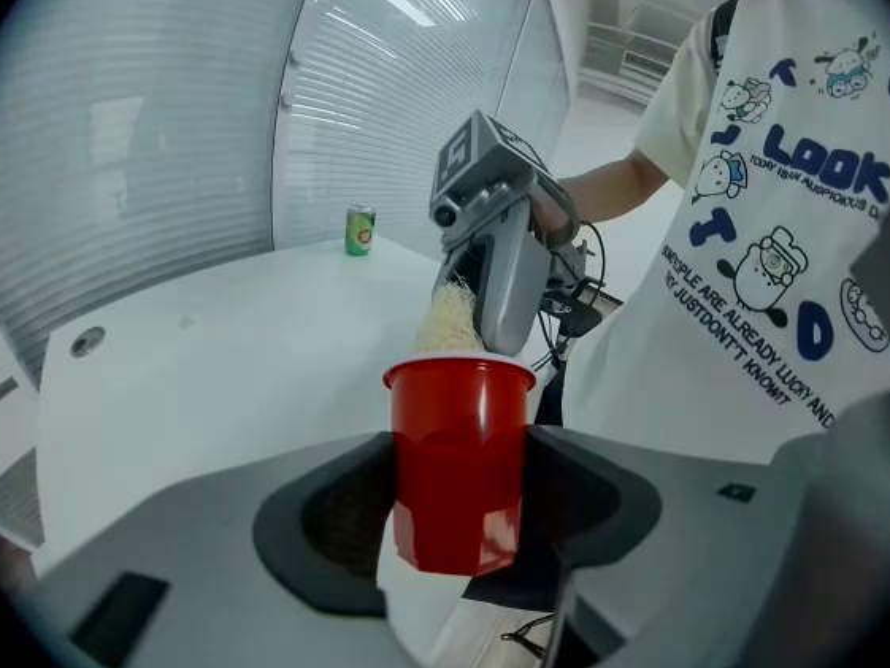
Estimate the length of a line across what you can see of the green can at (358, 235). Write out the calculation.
Physical span ≈ 11.2 cm
Endpoints: (357, 255), (362, 204)
Apparent span = √((362 - 357)² + (255 - 204)²) = 51 px
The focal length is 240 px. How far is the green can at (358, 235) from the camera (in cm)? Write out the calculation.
Depth = focal length × physical span / apparent span = 240 × 11.2 / 51 = 52.7 cm
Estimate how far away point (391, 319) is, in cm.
36.7
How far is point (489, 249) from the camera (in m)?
0.144
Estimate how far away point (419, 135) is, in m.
0.711
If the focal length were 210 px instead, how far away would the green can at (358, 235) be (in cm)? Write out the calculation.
Depth = focal length × physical span / apparent span = 210 × 11.2 / 51 = 46.1 cm
